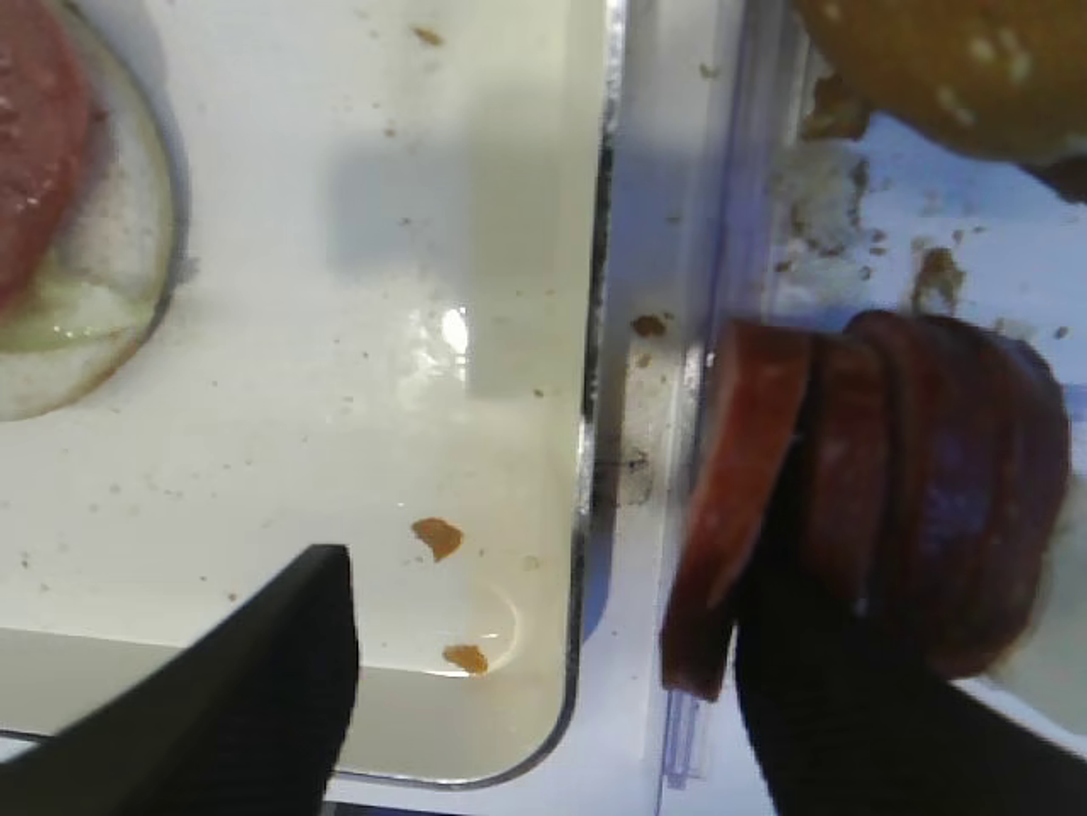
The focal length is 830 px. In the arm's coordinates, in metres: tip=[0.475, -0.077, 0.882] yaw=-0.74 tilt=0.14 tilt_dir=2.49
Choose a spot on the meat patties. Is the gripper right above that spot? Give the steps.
Meat patties: at (884, 493)
Where the gripper would land: (573, 483)
Offset right in the picture ≈ 0.045 m
Offset up in the picture ≈ 0.018 m
Picture right, in the arm's axes = (cos(yaw), sin(yaw)) = (cos(-0.74), sin(-0.74)) = (0.738, -0.674)
Picture up, in the arm's axes = (-sin(yaw), cos(yaw)) = (0.674, 0.738)
Move = offset right × picture right + offset up × picture up = 0.045 × (0.738, -0.674) + 0.018 × (0.674, 0.738) = (0.045, -0.017) m
New position = tip + move = (0.475, -0.077) + (0.045, -0.017) = (0.520, -0.094) m
Length of the move = √(0.045² + (-0.017)²) = 0.048 m
Lined up (within 0.02 m)? 0.048 ≥ 0.02, so no
